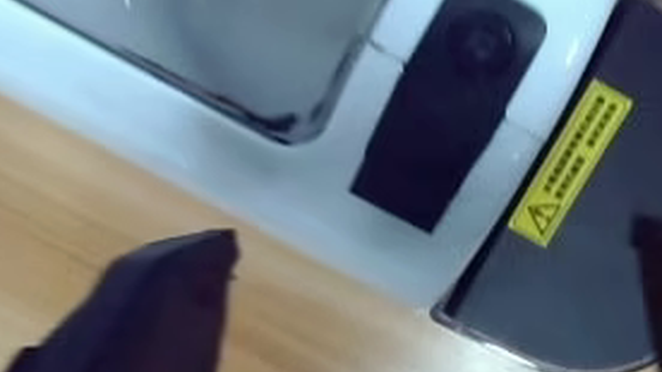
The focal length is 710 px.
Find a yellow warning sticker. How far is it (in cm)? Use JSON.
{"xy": [600, 111], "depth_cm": 19.0}
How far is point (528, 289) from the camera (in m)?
0.198
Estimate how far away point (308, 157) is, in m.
0.143
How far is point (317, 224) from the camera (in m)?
0.153
